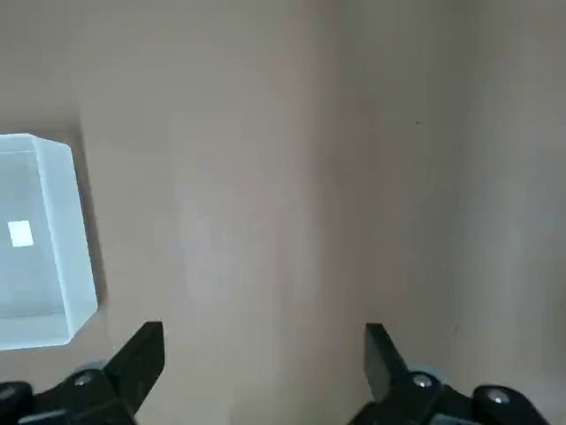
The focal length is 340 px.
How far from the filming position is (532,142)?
1.972ft

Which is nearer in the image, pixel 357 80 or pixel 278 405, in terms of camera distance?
pixel 357 80

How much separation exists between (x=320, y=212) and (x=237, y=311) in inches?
9.34

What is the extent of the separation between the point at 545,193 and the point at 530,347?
0.982 feet

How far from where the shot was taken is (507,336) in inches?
25.78

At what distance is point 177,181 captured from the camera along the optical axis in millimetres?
597

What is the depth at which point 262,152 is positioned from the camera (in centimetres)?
59.4

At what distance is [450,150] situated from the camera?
1.970ft

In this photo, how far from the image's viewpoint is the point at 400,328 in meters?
0.65

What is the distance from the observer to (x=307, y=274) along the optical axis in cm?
62.8

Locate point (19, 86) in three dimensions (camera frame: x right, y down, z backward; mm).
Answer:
(-440, -218, -566)

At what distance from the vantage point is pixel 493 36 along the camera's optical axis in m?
0.57

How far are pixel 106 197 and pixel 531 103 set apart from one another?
0.76 metres

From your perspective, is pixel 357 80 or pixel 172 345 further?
pixel 172 345

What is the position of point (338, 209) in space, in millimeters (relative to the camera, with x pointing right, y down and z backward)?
(96, -14, -612)

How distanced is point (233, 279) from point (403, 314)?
32.5 centimetres

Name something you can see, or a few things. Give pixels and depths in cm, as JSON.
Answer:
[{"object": "plastic bin", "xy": [40, 248], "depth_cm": 60.4}]

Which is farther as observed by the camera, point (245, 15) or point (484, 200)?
point (484, 200)
